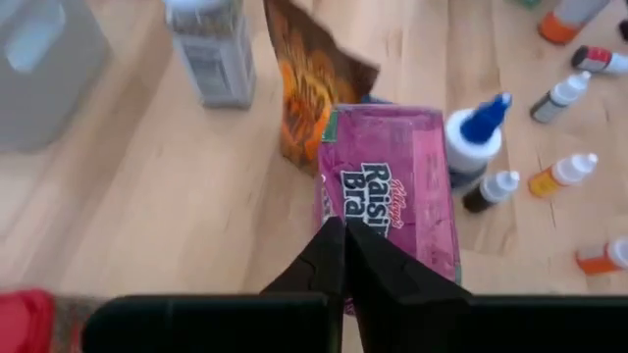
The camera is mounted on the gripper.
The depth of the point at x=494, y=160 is 255mm.
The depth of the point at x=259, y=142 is 250mm.
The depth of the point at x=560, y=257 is 225mm.
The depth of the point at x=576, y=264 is 224mm.
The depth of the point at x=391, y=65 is 290mm.
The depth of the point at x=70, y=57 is 245mm.
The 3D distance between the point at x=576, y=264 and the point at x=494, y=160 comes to 92mm.
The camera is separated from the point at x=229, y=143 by 248mm.
